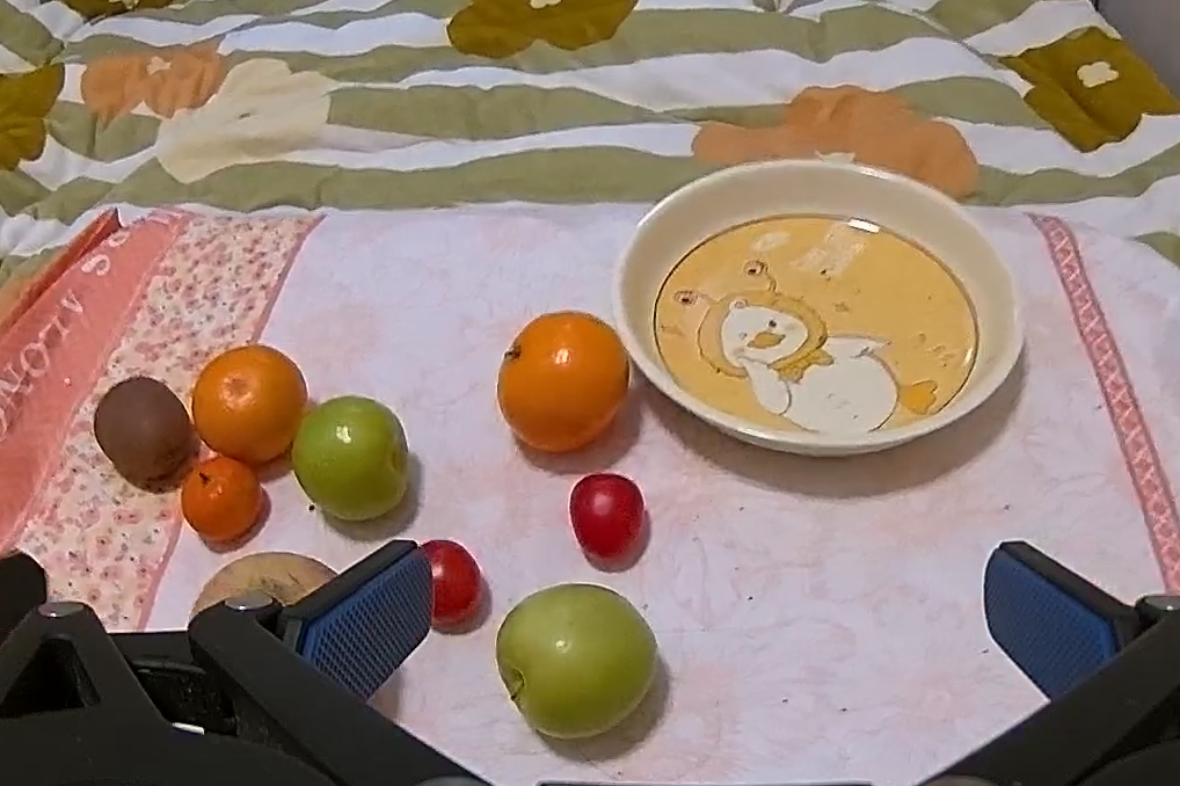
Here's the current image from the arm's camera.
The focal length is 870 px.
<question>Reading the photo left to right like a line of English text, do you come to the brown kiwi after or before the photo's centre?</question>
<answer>before</answer>
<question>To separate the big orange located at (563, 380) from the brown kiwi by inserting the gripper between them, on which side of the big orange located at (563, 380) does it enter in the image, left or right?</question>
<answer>left</answer>
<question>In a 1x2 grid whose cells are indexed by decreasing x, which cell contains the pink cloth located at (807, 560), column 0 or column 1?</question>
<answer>column 0</answer>
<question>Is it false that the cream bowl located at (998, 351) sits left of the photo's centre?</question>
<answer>yes</answer>
